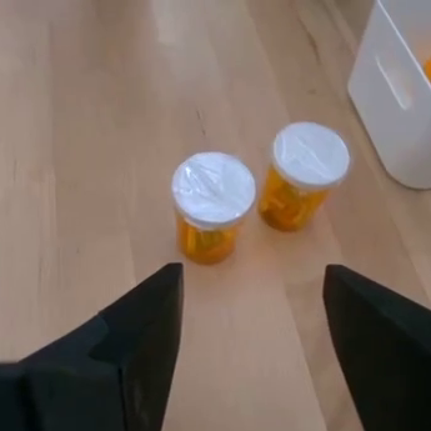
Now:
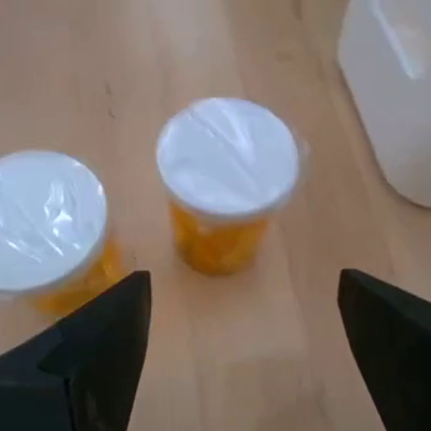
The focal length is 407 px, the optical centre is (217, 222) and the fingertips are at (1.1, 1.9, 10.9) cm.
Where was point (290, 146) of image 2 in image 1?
[345, 150]
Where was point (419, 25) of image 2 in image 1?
[403, 70]
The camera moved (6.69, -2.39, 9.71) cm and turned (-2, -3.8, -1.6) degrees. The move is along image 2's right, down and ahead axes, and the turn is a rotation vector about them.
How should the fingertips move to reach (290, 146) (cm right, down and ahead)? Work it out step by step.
Match in image 1: (345, 150)
Lens distortion: small
With the camera's turn undone = (345, 150) rotated by (2, 3.8, 1.6) degrees = (379, 137)
Shift in x = 379 - 290 = 89 px
Pixels from centre = 379 - 217 = 162 px
Depth = (focal length × move right - pixels from centre × move ahead) / shift = (407 × 6.69 - 162 × 9.71) / 89 = (2722.83 - 1573.02) / 89 = 1149.81 / 89 = 12.9 cm
Right of the camera = (x - centre x) × depth / focal length = (290 - 217) × 12.9 / 407 = 2.3 cm
Down from the camera = (y - centre y) × depth / focal length = (146 - 222) × 12.9 / 407 = -2.4 cm
Offset = (right, down, depth) - fingertips = (2.3, -2.4, 12.9) - (1.1, 1.9, 10.9) = (1.2, -4.3, 2.0) cm
If I closed now, would that point be between the fingertips? no
